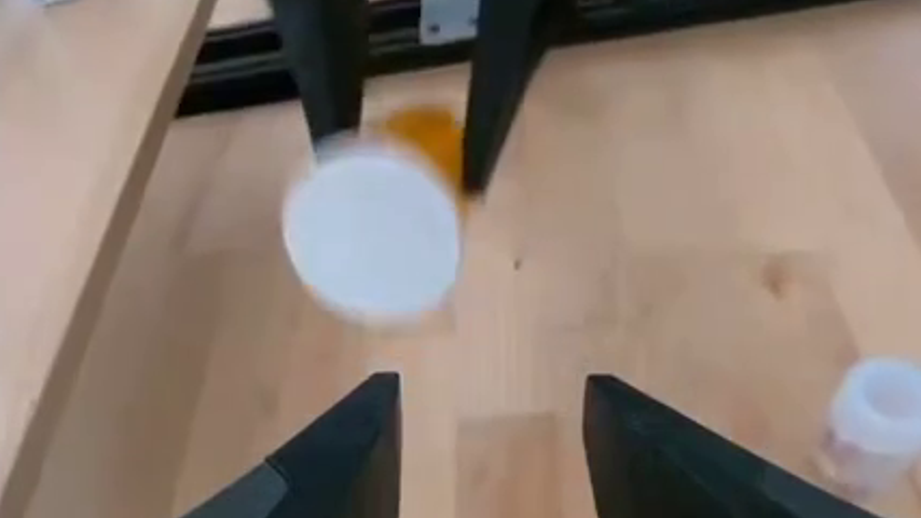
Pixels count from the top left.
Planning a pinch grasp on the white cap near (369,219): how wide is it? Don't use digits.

Two inches

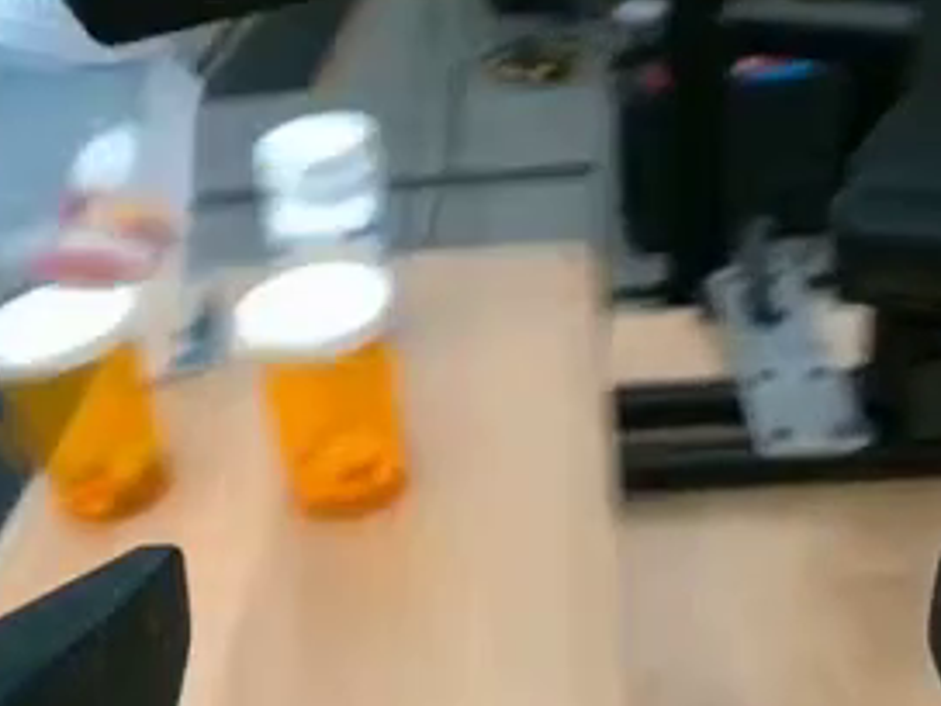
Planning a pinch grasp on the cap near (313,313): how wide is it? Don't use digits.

Two inches

